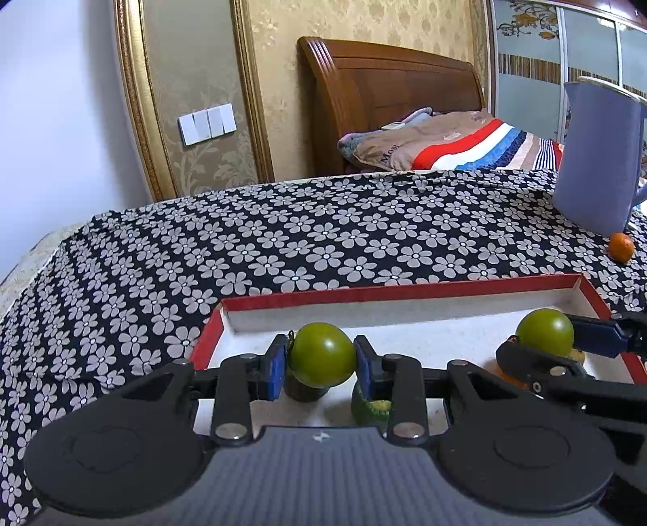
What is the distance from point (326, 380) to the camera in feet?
0.423

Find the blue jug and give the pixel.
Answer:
(597,158)

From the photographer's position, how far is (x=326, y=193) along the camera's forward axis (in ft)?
1.462

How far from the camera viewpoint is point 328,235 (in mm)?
354

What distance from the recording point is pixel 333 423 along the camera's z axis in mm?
169

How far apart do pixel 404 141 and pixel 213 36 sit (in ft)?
2.346

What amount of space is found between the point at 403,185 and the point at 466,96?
191.6 cm

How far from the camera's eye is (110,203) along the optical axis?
720 millimetres

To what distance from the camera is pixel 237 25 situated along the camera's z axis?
672 millimetres

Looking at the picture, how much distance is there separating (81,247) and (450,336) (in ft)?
1.838

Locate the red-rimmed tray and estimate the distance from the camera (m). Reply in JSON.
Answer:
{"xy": [405, 290], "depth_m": 0.212}

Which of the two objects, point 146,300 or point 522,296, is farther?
point 146,300

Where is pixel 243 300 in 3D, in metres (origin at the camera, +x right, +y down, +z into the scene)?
(-0.056, 0.023, 0.214)

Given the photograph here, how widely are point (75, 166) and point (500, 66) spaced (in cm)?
368.4

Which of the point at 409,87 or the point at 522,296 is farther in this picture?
the point at 409,87

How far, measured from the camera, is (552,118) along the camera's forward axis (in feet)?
7.044

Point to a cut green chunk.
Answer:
(371, 408)

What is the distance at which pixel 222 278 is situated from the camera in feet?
1.004

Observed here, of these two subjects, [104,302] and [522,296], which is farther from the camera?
[104,302]

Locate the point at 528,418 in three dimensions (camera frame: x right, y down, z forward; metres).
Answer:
(0.049, 0.035, 0.053)
